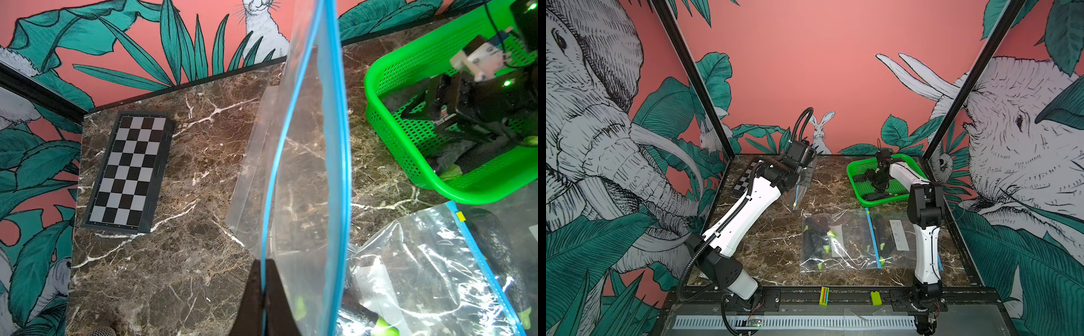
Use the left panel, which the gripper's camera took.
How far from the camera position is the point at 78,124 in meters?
0.53

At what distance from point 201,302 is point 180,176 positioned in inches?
9.34

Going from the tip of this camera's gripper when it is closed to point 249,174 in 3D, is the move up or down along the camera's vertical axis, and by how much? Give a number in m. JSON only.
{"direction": "up", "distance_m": 0.027}

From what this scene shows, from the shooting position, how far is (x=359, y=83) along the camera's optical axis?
1.443 feet

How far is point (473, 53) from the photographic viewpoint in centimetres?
28.3

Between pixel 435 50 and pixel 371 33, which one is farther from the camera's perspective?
pixel 371 33

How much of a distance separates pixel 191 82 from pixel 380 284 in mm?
583

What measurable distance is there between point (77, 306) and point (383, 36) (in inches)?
34.73

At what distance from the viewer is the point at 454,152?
0.34 meters

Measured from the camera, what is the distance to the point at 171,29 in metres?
0.40

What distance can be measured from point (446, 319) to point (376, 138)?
0.30 m

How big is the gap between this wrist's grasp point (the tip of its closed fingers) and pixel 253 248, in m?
0.29

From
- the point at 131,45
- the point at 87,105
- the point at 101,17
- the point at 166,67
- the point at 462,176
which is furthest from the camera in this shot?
the point at 87,105

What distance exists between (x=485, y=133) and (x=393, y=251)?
0.23 metres

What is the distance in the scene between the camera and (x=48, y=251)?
0.41m

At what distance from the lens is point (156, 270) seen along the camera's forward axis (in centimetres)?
37.4

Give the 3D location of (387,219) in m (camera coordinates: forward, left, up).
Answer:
(0.355, -0.232, -0.100)

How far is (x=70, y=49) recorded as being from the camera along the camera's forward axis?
38.7 centimetres

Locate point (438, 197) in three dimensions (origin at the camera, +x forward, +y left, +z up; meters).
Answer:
(0.359, -0.333, -0.061)

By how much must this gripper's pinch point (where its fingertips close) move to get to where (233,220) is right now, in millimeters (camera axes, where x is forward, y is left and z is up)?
(287, 64, -58)

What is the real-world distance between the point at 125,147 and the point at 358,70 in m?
0.56

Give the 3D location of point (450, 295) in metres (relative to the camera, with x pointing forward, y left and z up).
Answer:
(0.310, -0.309, -0.205)

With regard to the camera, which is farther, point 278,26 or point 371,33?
point 371,33

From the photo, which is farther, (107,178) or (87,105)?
(87,105)

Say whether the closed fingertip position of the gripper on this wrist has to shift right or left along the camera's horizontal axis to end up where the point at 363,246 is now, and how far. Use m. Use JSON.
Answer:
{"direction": "right", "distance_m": 0.182}

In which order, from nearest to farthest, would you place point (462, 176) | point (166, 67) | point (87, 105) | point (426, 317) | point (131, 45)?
point (426, 317)
point (462, 176)
point (131, 45)
point (166, 67)
point (87, 105)

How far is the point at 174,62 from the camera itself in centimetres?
46.5
